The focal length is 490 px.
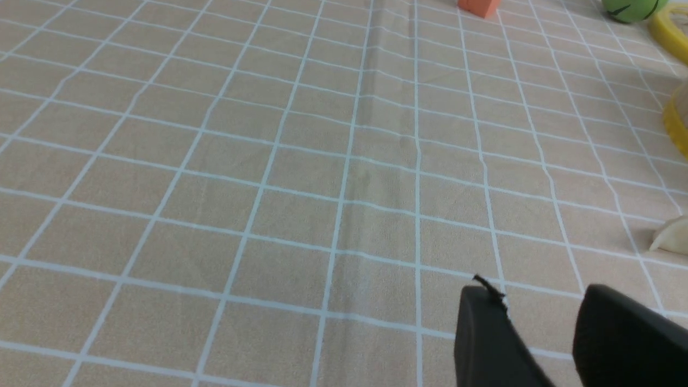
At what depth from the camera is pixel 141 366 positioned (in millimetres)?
199

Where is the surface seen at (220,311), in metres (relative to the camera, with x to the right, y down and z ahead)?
(-0.056, 0.054, 0.224)

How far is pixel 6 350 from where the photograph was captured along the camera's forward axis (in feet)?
0.629

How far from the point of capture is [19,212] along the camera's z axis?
0.787 feet

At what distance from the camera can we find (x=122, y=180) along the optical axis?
10.57 inches

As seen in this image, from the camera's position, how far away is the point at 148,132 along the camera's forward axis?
0.302 metres

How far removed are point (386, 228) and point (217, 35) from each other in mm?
232

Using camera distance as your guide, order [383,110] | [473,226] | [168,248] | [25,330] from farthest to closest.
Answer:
1. [383,110]
2. [473,226]
3. [168,248]
4. [25,330]

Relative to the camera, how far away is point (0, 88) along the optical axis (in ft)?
0.992

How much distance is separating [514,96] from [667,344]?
0.376 m

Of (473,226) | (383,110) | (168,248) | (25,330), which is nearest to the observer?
(25,330)

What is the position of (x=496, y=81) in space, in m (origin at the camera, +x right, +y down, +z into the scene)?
(0.139, -0.102, 0.450)

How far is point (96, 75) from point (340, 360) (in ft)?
0.828

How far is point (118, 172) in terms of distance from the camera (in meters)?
0.273

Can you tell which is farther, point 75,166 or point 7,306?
point 75,166

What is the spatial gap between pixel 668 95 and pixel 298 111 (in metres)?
0.390

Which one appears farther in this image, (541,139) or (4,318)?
(541,139)

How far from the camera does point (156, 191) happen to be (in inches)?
10.57

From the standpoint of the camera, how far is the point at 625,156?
399mm

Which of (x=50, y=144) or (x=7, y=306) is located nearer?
(x=7, y=306)

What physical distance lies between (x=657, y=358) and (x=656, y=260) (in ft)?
0.876

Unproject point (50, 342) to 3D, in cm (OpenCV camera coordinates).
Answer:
(-11.7, 6.0, 19.8)

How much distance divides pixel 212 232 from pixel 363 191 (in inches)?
3.78
